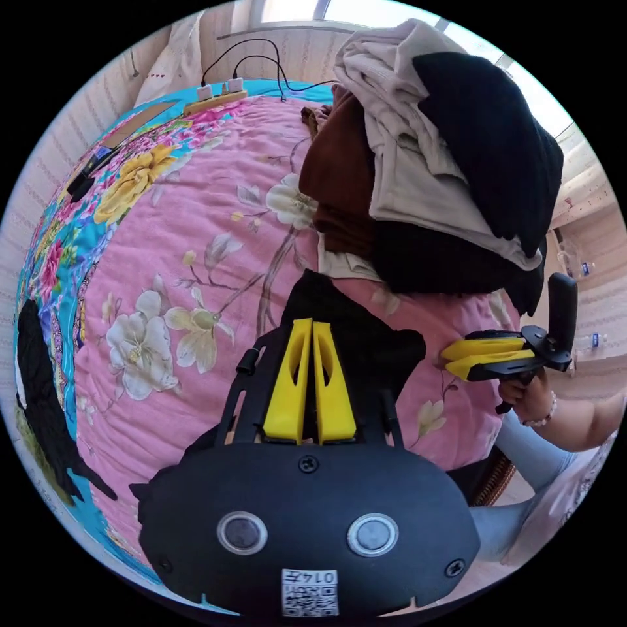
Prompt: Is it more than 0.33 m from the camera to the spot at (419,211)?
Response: No

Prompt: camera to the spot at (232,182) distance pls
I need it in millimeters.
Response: Relative to the camera, the spot at (232,182) sits at a depth of 206 mm.

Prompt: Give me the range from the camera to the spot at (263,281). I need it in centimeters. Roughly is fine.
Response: Seen from the camera, the spot at (263,281) lies at a depth of 19 cm.

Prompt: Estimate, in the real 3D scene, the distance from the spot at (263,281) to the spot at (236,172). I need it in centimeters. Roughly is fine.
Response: Going straight from the spot at (263,281) to the spot at (236,172) covers 19 cm.

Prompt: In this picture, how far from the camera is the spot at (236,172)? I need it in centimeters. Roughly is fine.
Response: The range from the camera to the spot at (236,172) is 21 cm.

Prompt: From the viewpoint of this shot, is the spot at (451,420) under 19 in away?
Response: Yes

